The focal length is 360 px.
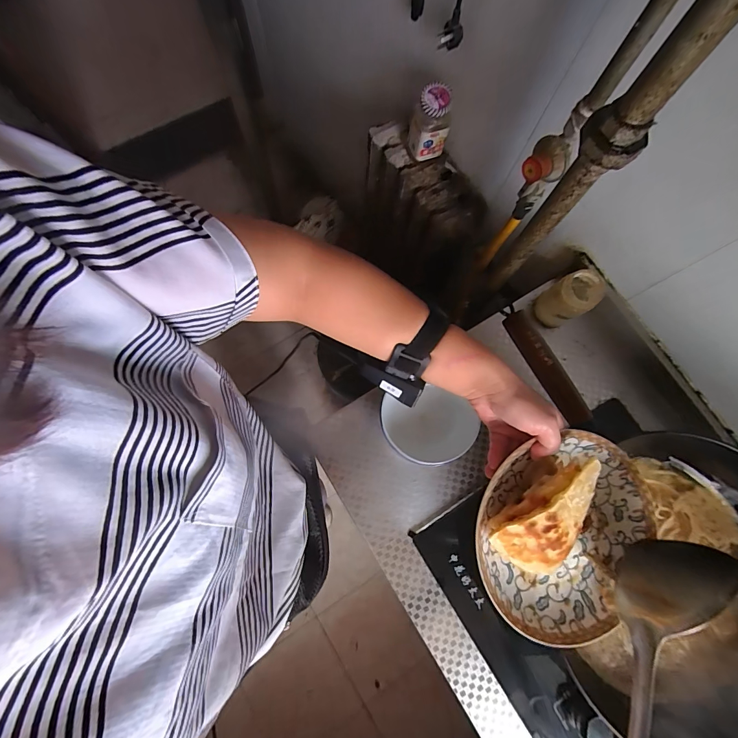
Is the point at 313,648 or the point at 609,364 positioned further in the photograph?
the point at 313,648

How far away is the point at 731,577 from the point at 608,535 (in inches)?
3.96

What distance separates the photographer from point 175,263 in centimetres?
21.8

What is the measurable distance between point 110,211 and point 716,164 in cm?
57.9

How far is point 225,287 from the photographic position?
0.812 feet

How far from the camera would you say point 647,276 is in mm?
524

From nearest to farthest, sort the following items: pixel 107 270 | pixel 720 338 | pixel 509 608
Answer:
pixel 107 270 < pixel 509 608 < pixel 720 338

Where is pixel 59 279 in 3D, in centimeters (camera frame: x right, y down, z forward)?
(-14.3, -4.1, 16.8)

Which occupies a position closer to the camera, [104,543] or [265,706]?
[104,543]

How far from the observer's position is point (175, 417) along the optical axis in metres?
0.220

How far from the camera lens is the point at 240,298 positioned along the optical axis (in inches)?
10.32

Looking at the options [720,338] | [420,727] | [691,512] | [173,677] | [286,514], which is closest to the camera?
[173,677]

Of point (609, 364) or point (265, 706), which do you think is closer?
point (609, 364)

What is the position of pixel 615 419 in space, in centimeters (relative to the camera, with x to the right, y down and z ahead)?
(40.1, 8.3, 59.2)

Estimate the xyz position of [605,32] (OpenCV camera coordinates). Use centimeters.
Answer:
(26.7, -38.0, 41.0)

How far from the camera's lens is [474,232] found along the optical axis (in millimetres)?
738

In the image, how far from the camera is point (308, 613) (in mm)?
1215

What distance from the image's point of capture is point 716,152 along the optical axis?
0.396m

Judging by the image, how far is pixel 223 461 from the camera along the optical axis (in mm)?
243

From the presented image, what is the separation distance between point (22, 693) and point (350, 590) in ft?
4.089

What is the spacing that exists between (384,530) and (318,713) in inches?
42.55

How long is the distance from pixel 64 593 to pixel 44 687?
0.050 meters
